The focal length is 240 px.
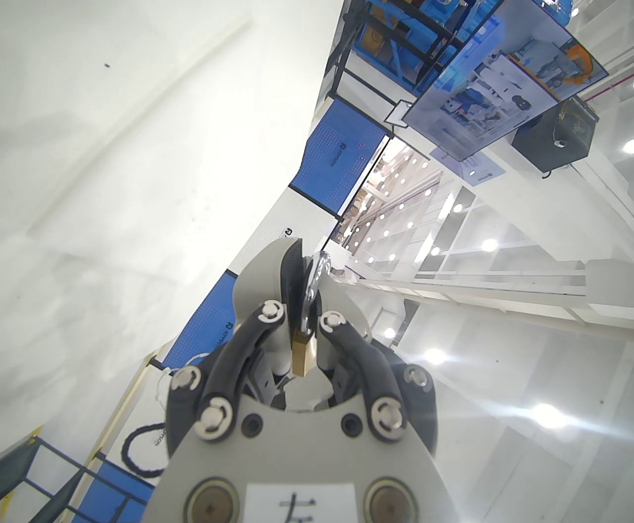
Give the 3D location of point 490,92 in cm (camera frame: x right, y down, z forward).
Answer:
(133.8, -123.9, 161.9)

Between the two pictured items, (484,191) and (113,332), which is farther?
(484,191)

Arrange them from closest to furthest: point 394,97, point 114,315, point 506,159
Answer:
point 114,315, point 506,159, point 394,97

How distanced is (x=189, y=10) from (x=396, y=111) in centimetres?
310.9

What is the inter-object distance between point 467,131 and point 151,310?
2737 mm

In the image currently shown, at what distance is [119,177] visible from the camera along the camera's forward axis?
0.145 metres

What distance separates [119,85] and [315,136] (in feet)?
11.591

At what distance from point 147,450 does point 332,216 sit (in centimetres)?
476.0

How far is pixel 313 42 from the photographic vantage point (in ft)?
0.851

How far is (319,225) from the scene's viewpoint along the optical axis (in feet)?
10.606

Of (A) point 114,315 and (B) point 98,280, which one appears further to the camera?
(A) point 114,315

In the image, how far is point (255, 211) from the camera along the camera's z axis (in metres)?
0.524

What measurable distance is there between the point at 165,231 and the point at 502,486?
7.503 metres

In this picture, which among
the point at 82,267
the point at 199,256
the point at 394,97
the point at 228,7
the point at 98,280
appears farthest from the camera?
the point at 394,97

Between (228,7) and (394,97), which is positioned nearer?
(228,7)

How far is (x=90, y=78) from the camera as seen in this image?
0.094 m

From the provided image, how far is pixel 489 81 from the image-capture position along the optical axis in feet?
5.097

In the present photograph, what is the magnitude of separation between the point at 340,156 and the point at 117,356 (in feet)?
11.242

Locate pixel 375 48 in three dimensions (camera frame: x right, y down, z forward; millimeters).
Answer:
(743, -2337, 2469)

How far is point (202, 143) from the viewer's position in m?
0.200

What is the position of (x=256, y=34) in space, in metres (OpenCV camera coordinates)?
(-0.039, -0.172, 0.169)

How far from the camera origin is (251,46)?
173 millimetres

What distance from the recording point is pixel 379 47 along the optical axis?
2.438 m
